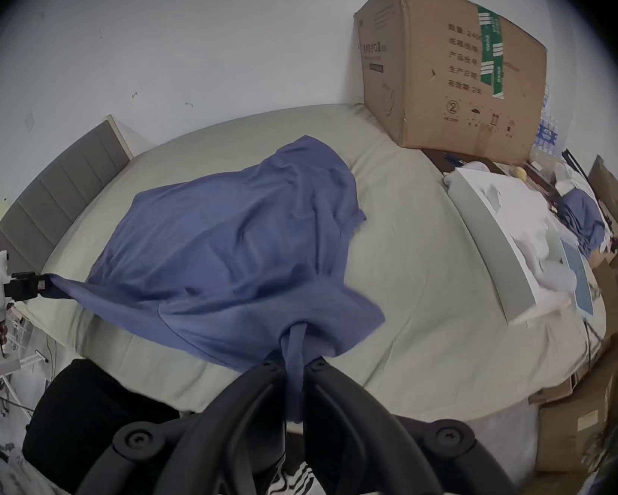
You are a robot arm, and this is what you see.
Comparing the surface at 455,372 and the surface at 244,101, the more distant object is the surface at 244,101.
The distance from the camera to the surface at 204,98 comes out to ninety centimetres.
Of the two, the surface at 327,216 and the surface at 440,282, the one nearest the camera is the surface at 440,282.
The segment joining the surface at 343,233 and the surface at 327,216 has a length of four centimetres.
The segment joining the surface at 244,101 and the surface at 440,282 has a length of one hundred nineteen centimetres.
